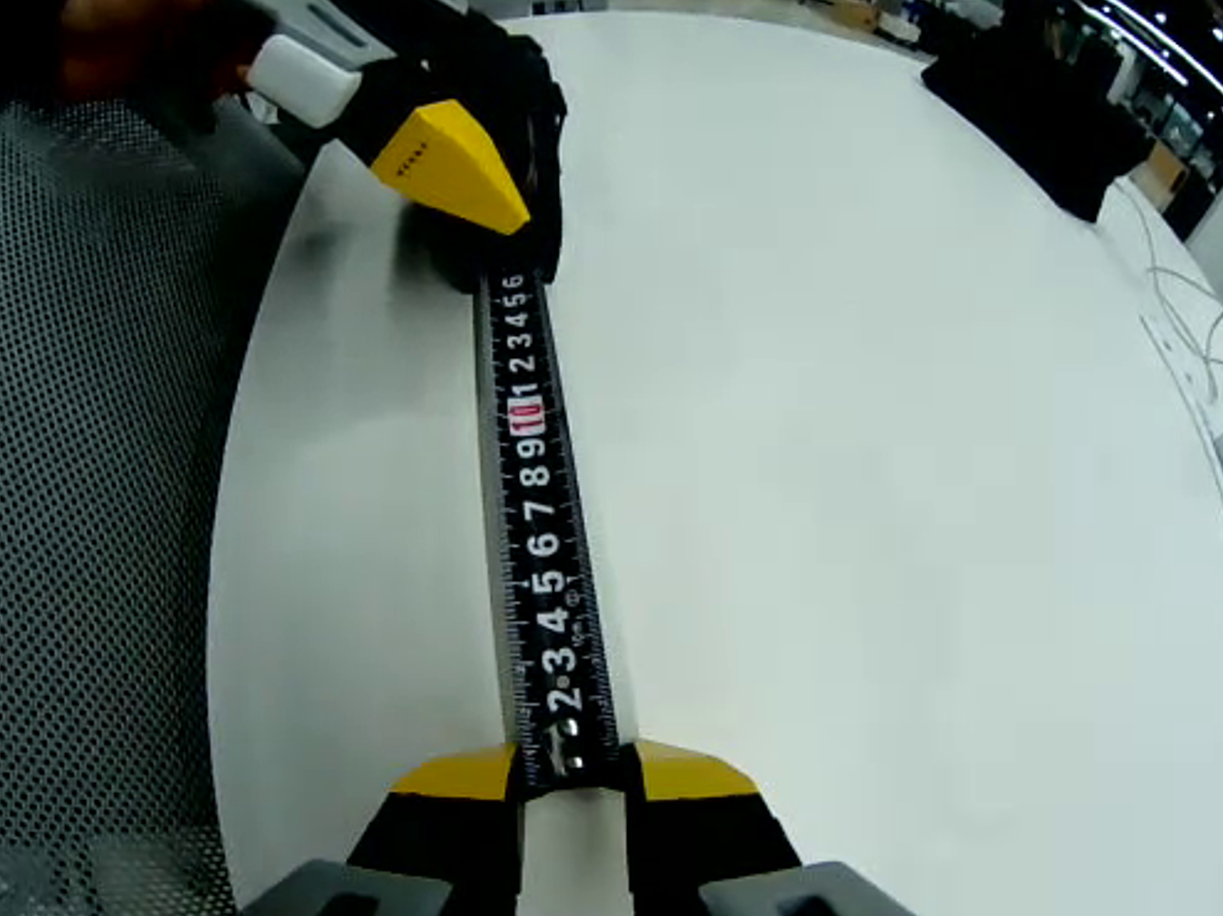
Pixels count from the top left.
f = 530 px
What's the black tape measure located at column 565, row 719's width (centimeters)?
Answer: 2.3
